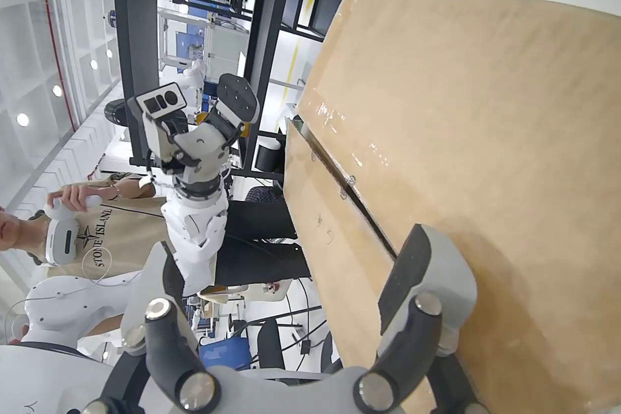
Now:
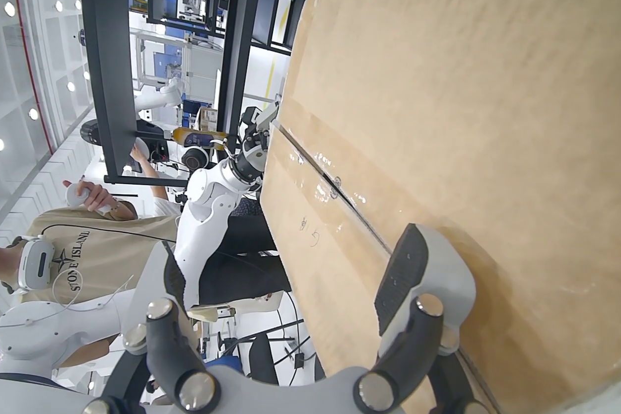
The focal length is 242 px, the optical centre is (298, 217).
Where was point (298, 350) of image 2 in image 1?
[306, 338]
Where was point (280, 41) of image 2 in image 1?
[306, 24]
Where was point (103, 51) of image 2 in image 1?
[133, 32]
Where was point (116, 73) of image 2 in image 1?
[144, 54]
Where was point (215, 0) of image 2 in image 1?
out of view
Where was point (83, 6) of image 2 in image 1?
out of view
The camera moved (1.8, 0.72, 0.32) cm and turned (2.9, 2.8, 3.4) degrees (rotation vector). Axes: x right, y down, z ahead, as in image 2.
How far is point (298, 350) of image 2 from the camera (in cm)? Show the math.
Same point in image 1: (306, 338)
Lens distortion: small
Corrected for the turn = (306, 338) rotated by (-2.9, -2.8, -3.4) degrees = (302, 353)
Disparity in x = 302 − 298 = 4 px, too small to triangulate
Estimated depth ≈ 165.4 cm
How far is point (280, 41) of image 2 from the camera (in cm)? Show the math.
Same point in image 1: (306, 24)
Lens distortion: too large to triangulate
Estimated depth ≈ 191.0 cm
